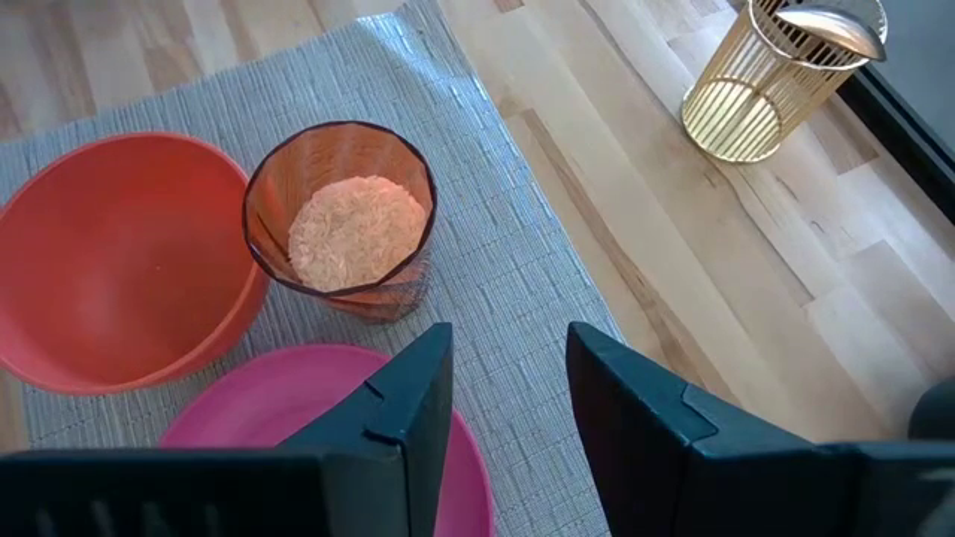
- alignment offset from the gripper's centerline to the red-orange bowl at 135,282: Left: 22.7 centimetres; down: 5.9 centimetres
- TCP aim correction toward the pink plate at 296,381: Left: 11.8 centimetres; down: 11.0 centimetres
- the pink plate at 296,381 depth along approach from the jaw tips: 15.6 centimetres
